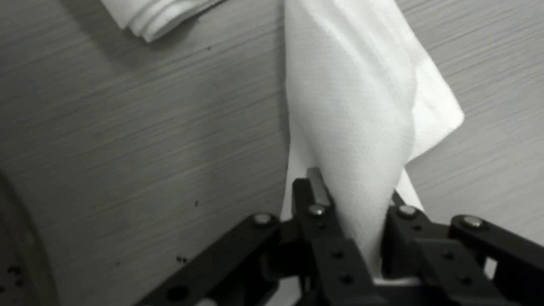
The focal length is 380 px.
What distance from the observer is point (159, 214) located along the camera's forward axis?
0.214 meters

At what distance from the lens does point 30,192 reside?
0.661 ft

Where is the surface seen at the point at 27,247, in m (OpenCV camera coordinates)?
(-0.133, 0.052, 0.204)

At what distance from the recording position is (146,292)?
0.223m

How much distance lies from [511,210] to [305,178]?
0.165 metres

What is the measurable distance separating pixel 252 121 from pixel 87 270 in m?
0.127

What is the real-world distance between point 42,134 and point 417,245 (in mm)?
190

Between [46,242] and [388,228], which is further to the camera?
[46,242]

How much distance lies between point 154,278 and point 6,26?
6.08 inches

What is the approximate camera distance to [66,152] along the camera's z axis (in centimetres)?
20.0

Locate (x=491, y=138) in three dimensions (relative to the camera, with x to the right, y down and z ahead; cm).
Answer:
(13.4, -0.9, 23.1)

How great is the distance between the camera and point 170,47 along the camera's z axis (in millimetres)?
197

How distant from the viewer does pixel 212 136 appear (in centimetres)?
20.9

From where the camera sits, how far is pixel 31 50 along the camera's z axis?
0.189 metres

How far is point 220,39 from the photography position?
20.0 centimetres

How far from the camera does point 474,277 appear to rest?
0.296 feet

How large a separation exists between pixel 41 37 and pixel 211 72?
0.086m

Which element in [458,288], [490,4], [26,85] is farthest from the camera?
[490,4]

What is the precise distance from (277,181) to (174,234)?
6.7 centimetres

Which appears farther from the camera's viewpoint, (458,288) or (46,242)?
(46,242)

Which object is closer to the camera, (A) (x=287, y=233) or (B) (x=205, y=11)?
(A) (x=287, y=233)

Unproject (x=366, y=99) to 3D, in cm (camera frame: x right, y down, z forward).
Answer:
(3.5, -2.0, 13.9)

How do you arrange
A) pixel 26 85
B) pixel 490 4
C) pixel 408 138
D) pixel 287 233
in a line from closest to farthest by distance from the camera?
pixel 287 233, pixel 408 138, pixel 26 85, pixel 490 4
